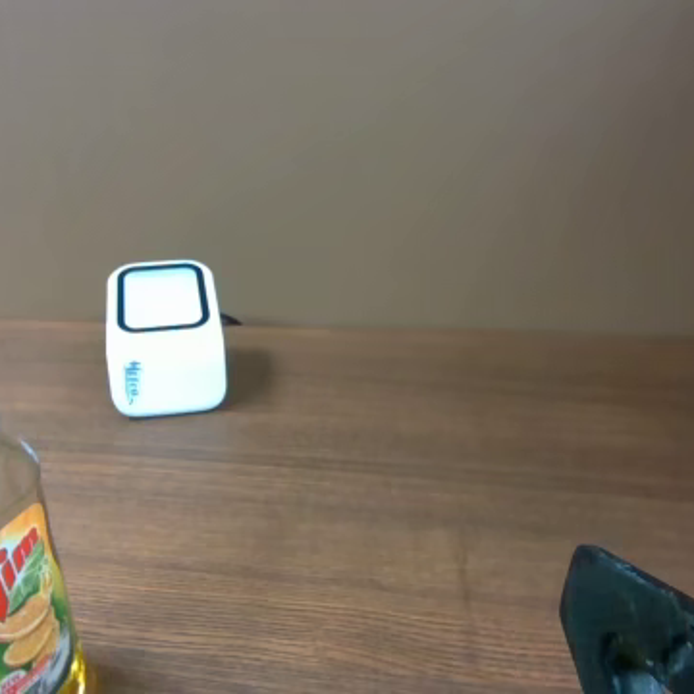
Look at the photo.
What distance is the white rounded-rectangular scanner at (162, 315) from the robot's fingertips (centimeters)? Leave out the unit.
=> 41.6
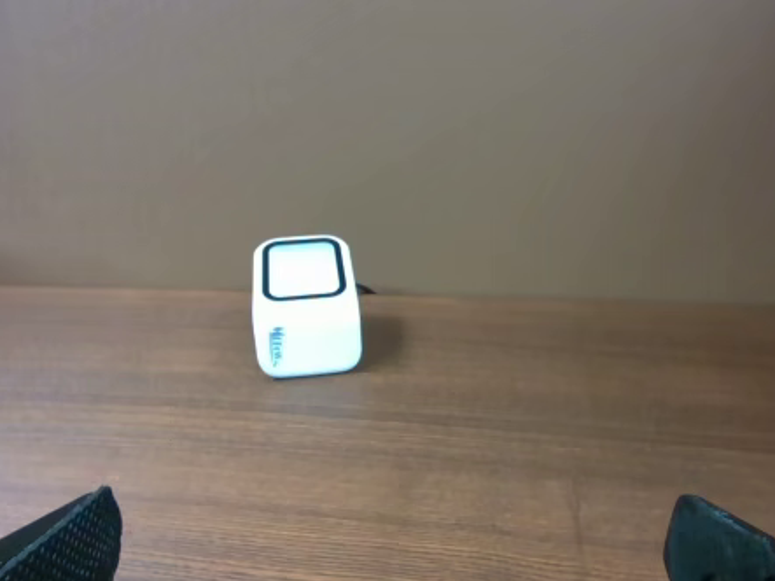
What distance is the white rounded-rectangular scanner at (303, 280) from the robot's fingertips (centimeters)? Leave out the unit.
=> 42.2
